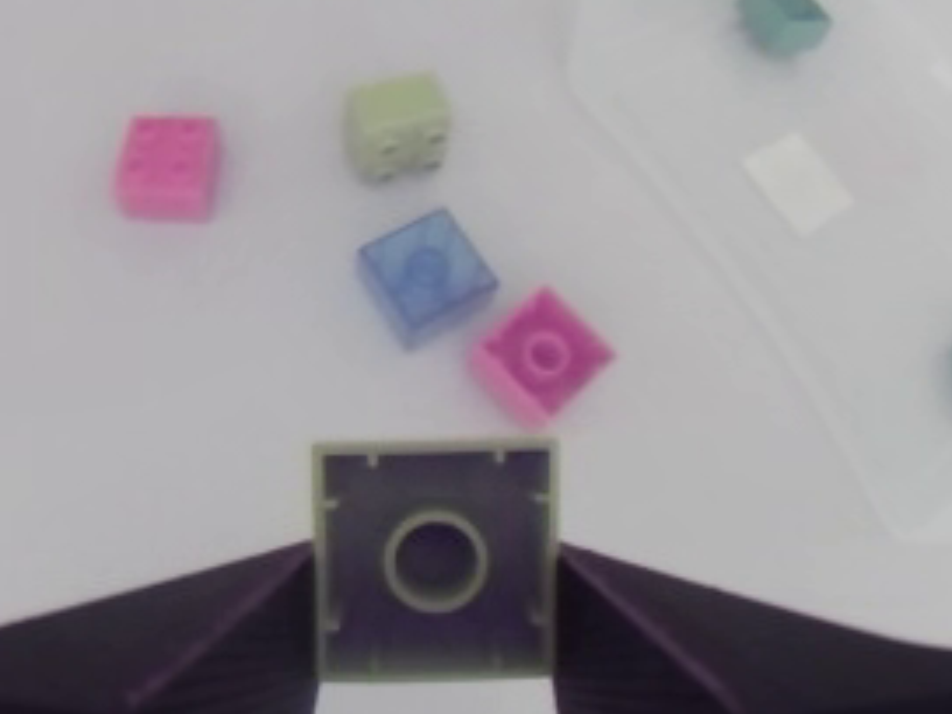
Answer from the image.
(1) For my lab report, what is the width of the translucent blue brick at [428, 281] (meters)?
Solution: That'd be about 0.034 meters.
